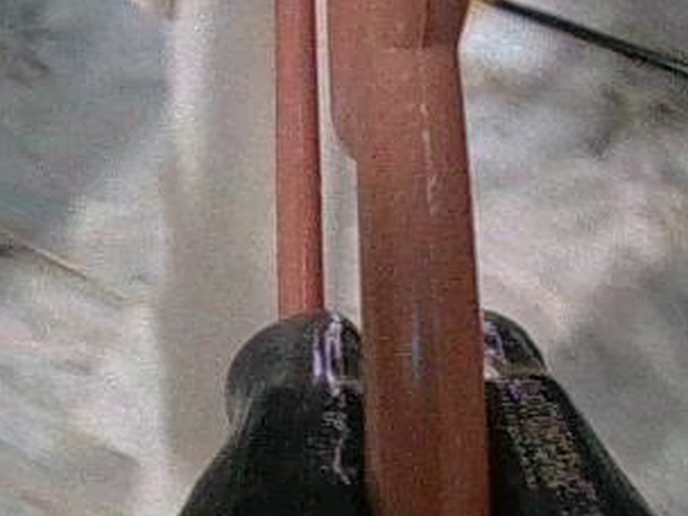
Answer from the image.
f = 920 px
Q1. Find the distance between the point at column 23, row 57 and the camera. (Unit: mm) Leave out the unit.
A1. 1112

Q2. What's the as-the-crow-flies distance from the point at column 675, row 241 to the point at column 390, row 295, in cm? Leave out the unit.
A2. 106.5

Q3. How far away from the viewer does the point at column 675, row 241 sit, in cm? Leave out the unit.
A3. 105.8

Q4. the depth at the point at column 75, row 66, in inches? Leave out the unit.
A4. 43.9

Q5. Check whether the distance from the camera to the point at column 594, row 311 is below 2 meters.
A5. Yep

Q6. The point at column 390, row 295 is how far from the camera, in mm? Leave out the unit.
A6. 65

